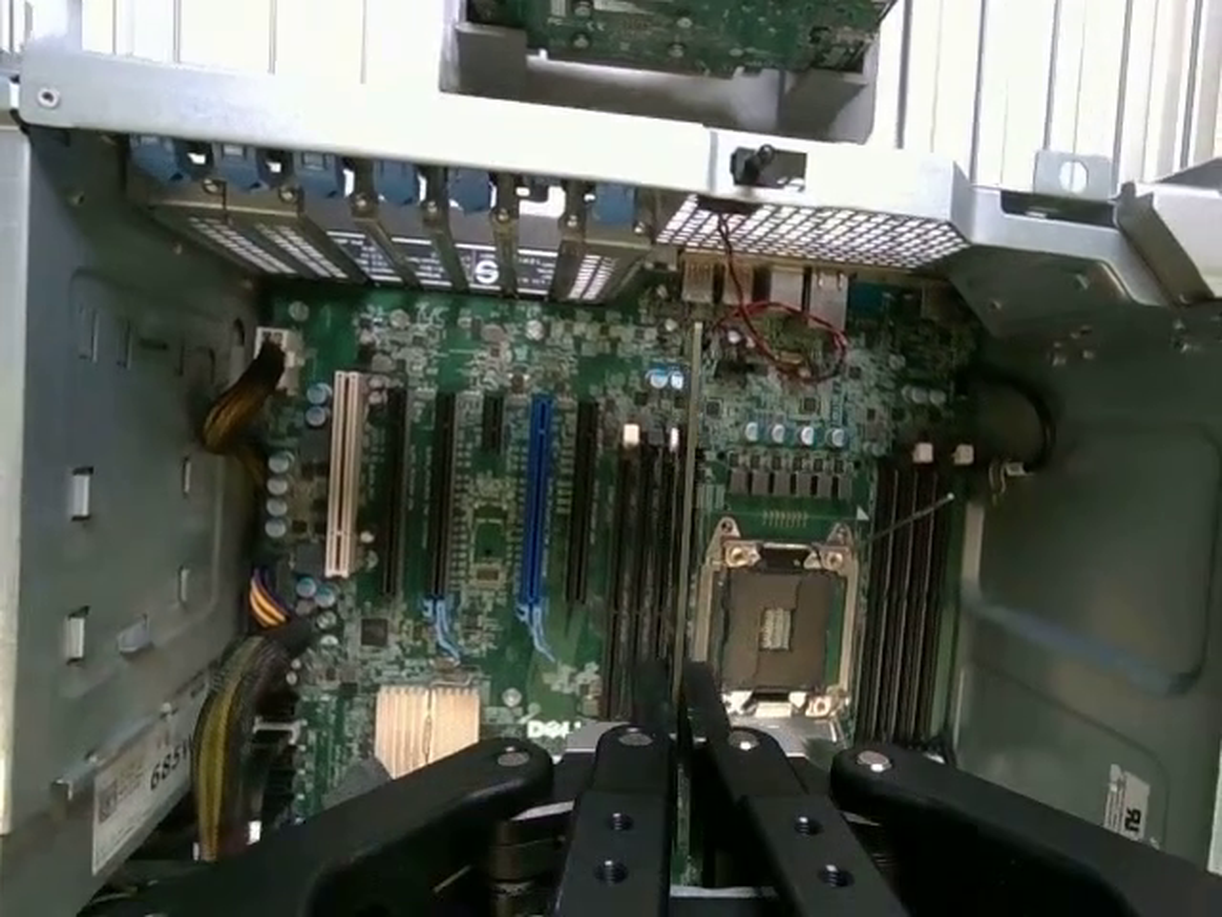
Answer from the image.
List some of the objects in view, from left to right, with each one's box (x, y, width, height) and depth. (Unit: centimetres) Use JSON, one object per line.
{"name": "black cable bundle", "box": [191, 619, 122, 243], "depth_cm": 24.2}
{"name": "black cable bundle", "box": [200, 340, 86, 140], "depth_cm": 25.6}
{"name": "green circuit board", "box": [262, 281, 714, 535], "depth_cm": 32.8}
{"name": "white PCI slot", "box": [325, 371, 42, 206], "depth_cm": 31.6}
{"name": "black RAM slot", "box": [380, 388, 31, 210], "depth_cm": 32.4}
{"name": "black RAM slot", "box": [426, 394, 30, 206], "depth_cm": 32.6}
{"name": "black RAM slot", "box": [479, 394, 27, 61], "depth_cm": 32.5}
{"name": "blue PCIe slot", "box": [517, 395, 37, 264], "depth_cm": 32.8}
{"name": "black RAM slot", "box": [565, 401, 35, 205], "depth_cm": 33.5}
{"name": "thin red wire", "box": [714, 216, 134, 168], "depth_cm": 33.1}
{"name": "black cable bundle", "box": [959, 363, 99, 109], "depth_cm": 35.0}

